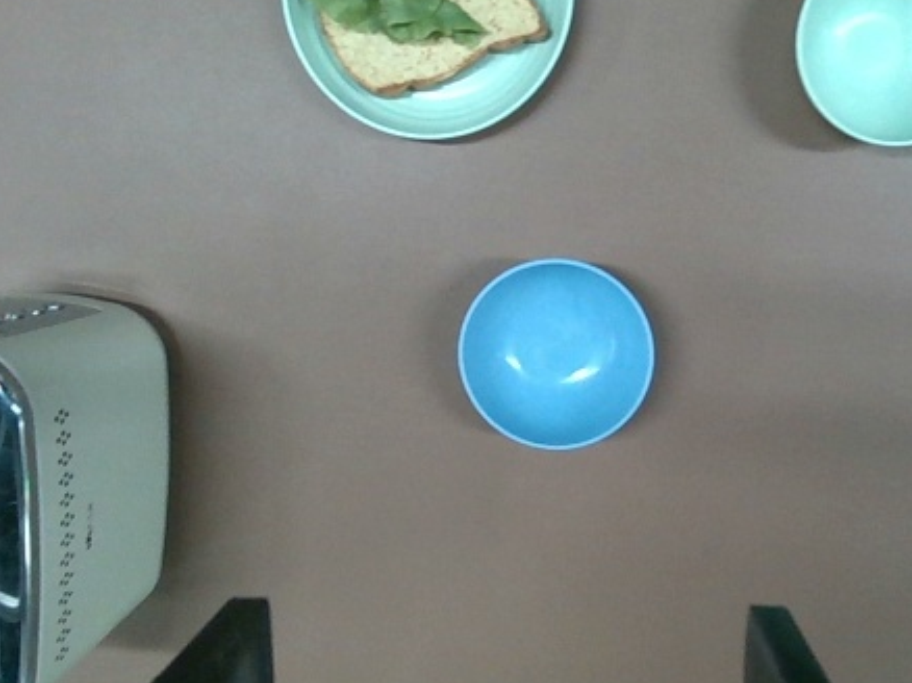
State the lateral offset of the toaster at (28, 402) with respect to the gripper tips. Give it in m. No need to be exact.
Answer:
0.29 left
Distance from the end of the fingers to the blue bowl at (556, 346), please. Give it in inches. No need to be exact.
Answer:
18
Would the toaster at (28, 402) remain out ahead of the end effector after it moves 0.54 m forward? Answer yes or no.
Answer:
No
